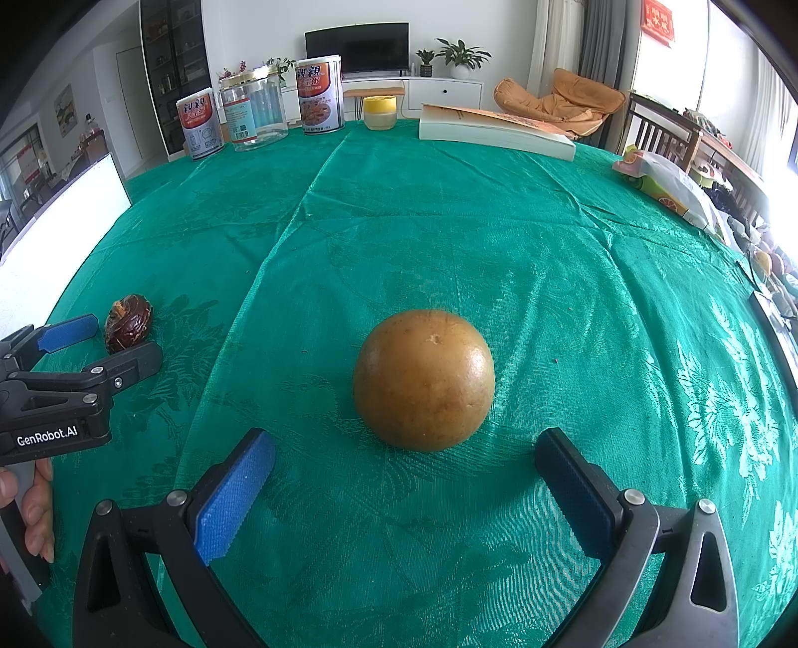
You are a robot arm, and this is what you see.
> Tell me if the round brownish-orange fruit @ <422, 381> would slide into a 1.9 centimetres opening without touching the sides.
nope
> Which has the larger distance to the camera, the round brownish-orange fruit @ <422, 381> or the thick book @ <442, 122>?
thick book
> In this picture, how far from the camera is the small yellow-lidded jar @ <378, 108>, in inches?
12.7
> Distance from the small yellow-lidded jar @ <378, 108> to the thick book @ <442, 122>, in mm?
96
